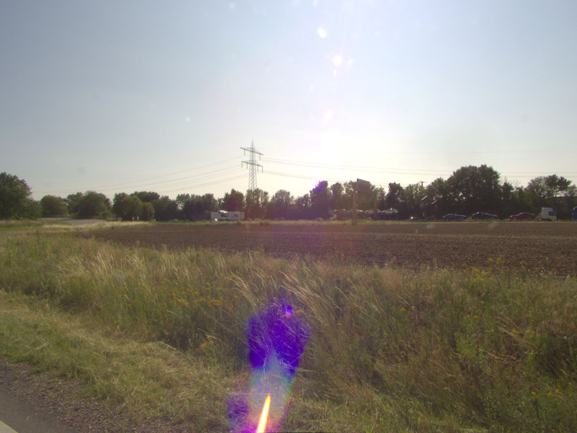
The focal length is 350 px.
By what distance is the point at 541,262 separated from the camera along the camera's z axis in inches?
371

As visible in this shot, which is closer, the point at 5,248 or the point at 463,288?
the point at 463,288

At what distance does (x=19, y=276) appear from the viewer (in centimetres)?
936

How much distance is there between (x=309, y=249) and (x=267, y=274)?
6.52m

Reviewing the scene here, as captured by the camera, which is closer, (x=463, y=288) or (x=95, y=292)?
(x=463, y=288)

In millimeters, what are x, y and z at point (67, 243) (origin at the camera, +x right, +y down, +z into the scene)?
(-7703, 920, 12632)

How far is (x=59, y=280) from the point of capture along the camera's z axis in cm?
837

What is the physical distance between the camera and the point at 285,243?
647 inches

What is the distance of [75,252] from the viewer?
1087cm

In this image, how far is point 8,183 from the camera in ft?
250

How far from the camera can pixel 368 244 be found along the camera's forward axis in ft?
52.0

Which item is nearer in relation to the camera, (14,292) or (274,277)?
(274,277)

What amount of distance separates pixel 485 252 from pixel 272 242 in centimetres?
934

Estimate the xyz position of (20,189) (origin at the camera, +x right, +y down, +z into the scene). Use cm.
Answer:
(-5644, -549, 7674)

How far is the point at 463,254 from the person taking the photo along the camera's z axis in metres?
11.3

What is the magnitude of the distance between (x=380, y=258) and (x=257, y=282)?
199 inches

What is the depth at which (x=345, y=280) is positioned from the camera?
637 cm

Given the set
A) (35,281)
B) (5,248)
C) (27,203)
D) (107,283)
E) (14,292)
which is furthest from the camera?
(27,203)

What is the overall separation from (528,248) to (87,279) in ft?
45.5

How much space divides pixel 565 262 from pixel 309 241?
10.5 metres

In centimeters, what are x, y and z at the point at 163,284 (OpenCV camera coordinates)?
(-263, 137, 750)

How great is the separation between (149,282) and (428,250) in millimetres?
9778

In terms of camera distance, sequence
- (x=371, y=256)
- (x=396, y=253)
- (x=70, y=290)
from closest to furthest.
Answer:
(x=70, y=290) < (x=371, y=256) < (x=396, y=253)
